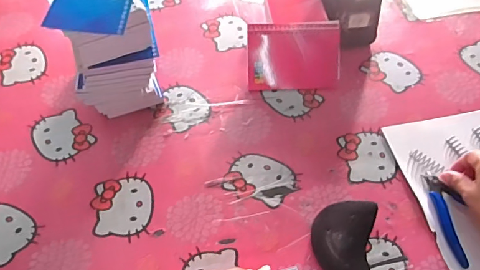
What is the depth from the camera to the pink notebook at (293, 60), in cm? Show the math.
Edges: (247, 55), (340, 55)
Real size across the view ≈ 13.3 cm
Size in the image = 340 - 247 = 93 px
Focal length ≈ 390 px
Depth = focal length * real size / size in the image = 390 * 13.3 / 93 = 55.8 cm
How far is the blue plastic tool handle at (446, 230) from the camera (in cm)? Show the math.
Edges: (433, 191), (463, 268)
Real size across the view ≈ 9.8 cm
Size in the image = sqrt((463 - 433)^2 + (268 - 191)^2) = 83 px
Depth = focal length * real size / size in the image = 390 * 9.8 / 83 = 46.0 cm
